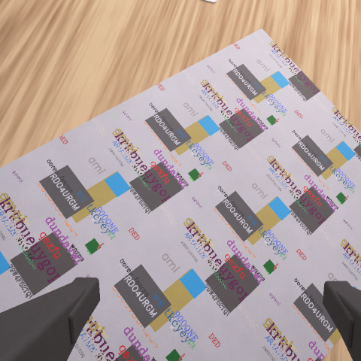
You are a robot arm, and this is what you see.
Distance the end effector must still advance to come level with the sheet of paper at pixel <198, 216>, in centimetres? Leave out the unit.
9.4
